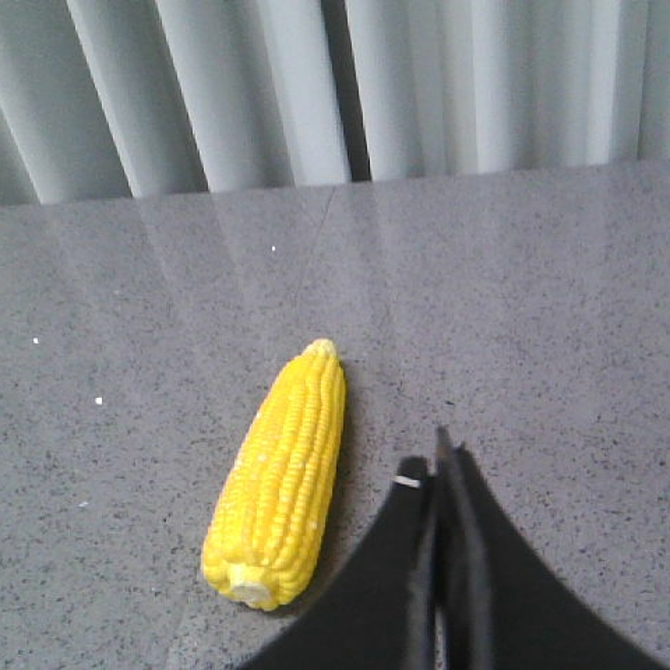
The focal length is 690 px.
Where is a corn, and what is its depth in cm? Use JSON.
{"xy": [278, 480], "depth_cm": 32.0}
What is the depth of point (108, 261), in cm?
62.2
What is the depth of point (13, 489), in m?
0.393
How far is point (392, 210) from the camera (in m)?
0.661
